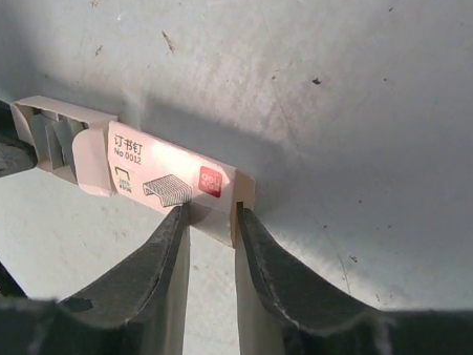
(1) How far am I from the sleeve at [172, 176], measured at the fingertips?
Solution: It measures 18 mm.
